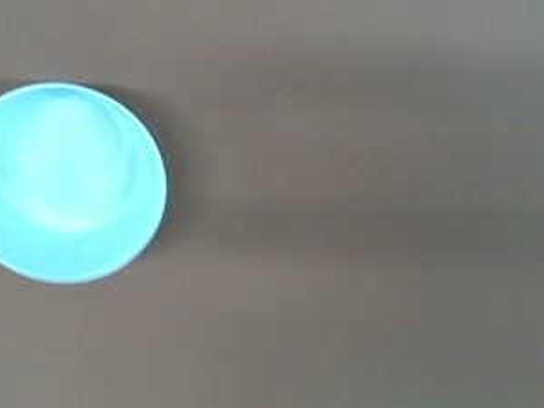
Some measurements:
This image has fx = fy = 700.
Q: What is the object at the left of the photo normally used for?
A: Holding food
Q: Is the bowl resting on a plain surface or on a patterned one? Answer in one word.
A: Plain
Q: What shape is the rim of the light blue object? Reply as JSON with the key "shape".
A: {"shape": "circle"}
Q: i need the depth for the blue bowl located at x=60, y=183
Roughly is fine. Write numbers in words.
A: Seventeen inches
